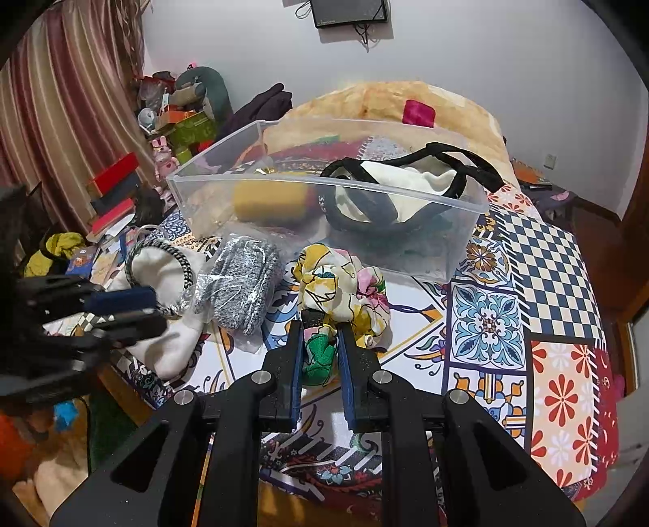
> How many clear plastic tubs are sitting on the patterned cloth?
Just one
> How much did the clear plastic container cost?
The photo can't tell me what the container cost.
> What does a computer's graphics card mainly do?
It processes and renders the images that appear on the screen.
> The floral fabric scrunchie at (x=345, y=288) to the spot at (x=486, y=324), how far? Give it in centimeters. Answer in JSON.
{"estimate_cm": 11.6}
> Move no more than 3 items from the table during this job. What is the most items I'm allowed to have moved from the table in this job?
You may move at most 3 items.
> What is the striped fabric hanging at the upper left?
Curtain
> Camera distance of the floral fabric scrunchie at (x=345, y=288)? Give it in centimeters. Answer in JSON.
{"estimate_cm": 11.7}
